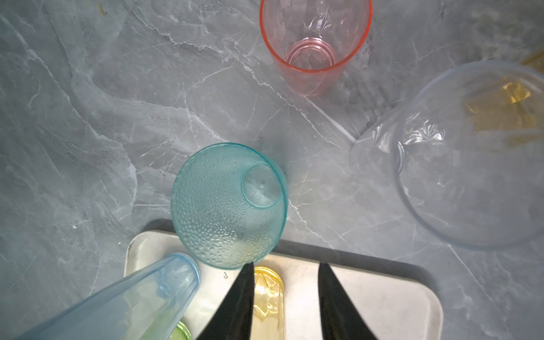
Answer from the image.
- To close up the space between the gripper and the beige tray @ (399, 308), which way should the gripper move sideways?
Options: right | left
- right
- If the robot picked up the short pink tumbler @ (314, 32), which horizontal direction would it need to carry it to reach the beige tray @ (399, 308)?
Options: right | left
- right
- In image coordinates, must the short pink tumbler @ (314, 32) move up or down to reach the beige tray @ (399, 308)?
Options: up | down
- down
